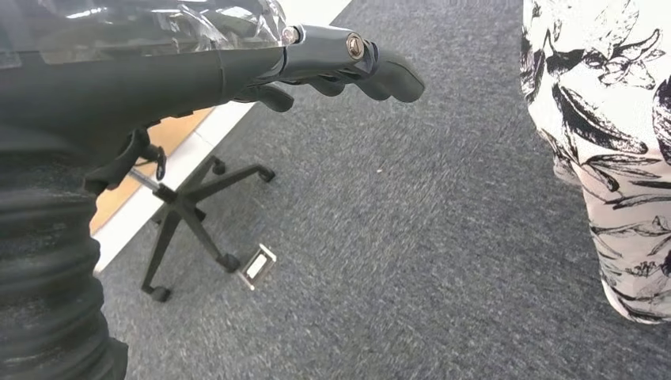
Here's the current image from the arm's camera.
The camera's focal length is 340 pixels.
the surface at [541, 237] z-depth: 55.4 cm
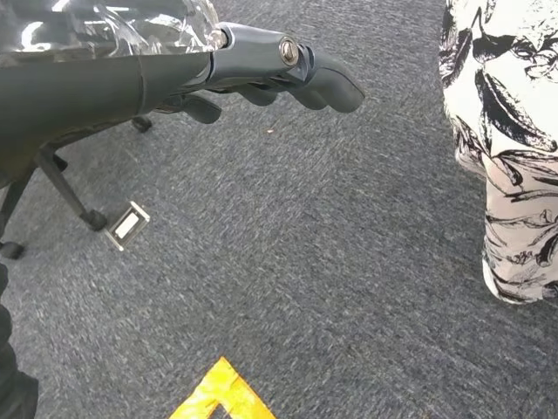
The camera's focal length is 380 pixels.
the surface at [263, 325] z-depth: 65.3 cm
